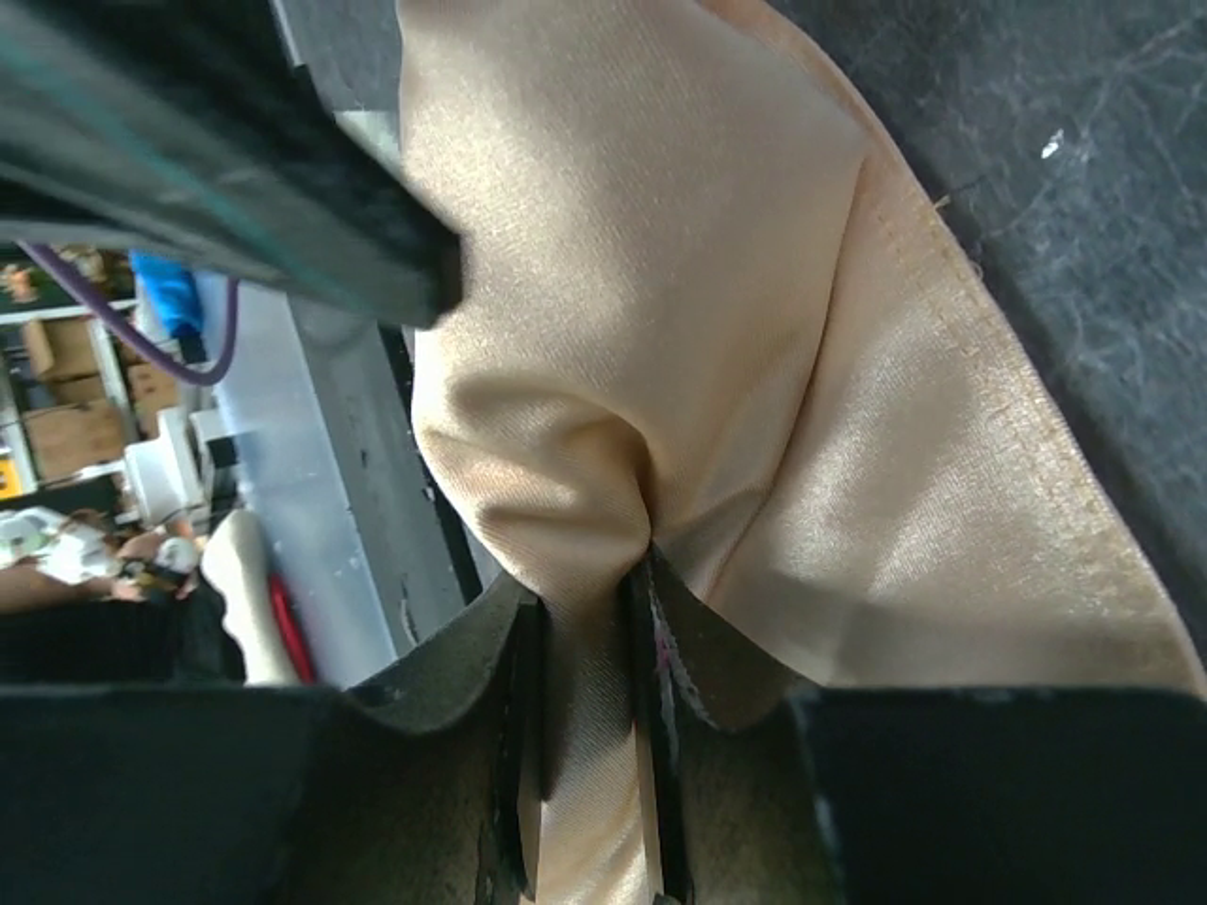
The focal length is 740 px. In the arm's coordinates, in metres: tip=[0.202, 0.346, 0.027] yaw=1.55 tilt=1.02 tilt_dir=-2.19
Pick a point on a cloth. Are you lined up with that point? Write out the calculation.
Cloth: at (727, 347)
Going straight down, the gripper lands at: (662, 531)
Gap right in the image ≈ 0.034 m
Gap up in the image ≈ 0.049 m
Image right, in the arm's axes = (cos(yaw), sin(yaw)) = (cos(1.55), sin(1.55)) = (0.021, 1.000)
Image up, in the arm's axes = (-sin(yaw), cos(yaw)) = (-1.000, 0.021)
Move = gap right * image right + gap up * image up = 0.034 * (0.021, 1.000) + 0.049 * (-1.000, 0.021) = (-0.048, 0.035) m
Goal = tip + move = (0.202, 0.346) + (-0.048, 0.035) = (0.154, 0.381) m
Distance to move = sqrt((-0.048)^2 + 0.035^2) = 0.059 m
Lined up (within 0.02 m)? 0.059 >= 0.02, so no
